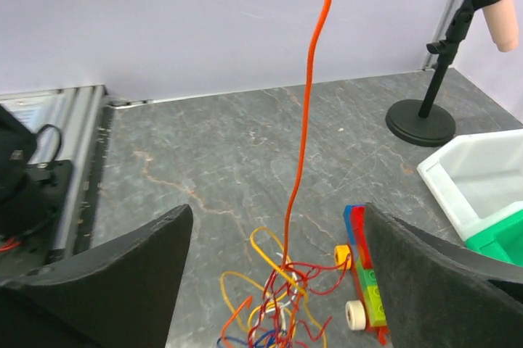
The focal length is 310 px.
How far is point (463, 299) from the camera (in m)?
0.069
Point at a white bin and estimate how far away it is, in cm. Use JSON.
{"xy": [497, 173], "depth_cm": 46.0}
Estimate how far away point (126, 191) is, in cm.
43.1
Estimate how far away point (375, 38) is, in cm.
67.1
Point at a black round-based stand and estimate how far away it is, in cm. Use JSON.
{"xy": [429, 130], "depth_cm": 51.0}
